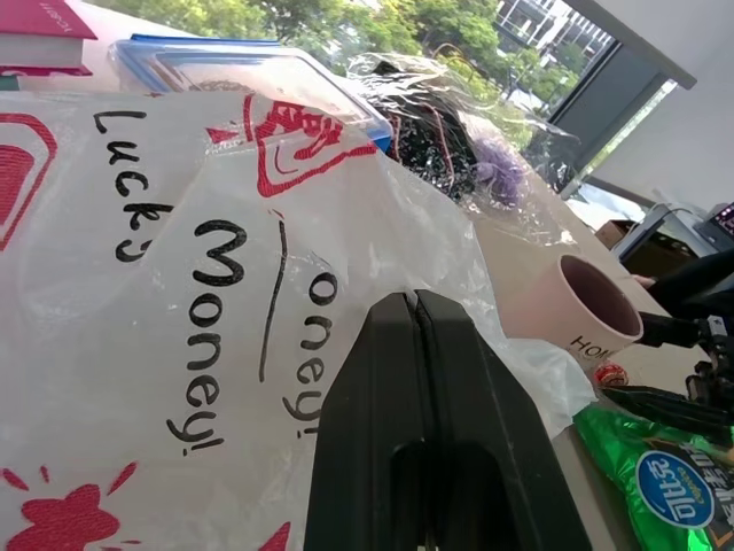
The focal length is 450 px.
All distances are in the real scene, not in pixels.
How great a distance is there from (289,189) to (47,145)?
1.95 inches

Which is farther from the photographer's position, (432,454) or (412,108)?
(412,108)

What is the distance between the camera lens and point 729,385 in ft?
1.048

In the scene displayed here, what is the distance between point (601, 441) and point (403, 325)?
12.80 inches

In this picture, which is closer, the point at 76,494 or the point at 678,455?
the point at 76,494

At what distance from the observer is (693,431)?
324 mm

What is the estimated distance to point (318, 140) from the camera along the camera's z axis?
0.355ft

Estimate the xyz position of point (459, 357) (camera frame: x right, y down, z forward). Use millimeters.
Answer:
(14, 12, 69)

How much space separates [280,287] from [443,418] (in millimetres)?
47

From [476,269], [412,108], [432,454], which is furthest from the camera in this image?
[412,108]

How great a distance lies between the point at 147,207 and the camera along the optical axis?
0.301 feet

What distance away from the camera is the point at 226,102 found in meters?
0.104

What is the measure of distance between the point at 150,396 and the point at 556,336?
0.923 ft

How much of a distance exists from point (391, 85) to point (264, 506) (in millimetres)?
475

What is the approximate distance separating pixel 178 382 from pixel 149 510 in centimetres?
3.3

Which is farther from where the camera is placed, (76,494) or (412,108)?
(412,108)

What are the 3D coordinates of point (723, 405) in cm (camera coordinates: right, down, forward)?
(25.6, 9.1, 32.0)

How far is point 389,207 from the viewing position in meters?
0.115

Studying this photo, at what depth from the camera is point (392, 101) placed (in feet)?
1.556

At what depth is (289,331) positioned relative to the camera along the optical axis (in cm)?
9.8

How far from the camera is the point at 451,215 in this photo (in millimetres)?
133

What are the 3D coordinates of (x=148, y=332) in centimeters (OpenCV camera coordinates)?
(-4.3, 1.1, 9.0)

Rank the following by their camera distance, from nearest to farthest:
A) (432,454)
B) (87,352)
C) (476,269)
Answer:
(432,454) < (87,352) < (476,269)
